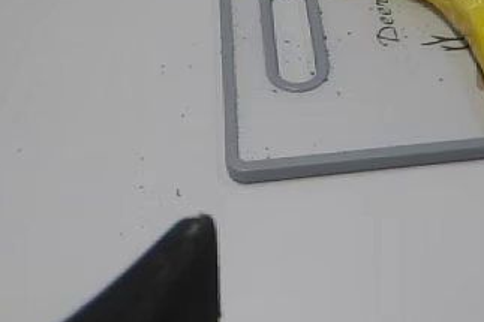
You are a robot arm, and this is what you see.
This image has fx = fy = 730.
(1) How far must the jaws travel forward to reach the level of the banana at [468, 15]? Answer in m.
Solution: 0.339 m
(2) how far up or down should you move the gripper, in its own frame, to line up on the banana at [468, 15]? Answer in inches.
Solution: 2.3 in down
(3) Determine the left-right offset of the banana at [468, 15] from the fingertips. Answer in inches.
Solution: 2.8 in right
